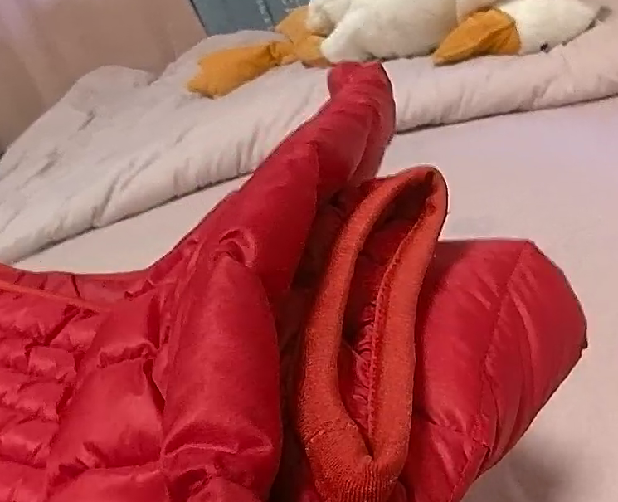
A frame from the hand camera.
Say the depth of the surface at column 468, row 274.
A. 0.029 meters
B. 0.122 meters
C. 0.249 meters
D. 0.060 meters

B

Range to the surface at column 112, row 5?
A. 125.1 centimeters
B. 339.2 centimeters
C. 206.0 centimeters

A

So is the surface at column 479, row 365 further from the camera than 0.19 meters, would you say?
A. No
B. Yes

A

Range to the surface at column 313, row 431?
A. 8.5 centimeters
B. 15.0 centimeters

A

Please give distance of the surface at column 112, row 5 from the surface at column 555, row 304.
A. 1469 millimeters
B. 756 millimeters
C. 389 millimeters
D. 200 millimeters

A

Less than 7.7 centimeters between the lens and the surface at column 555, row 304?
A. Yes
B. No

B

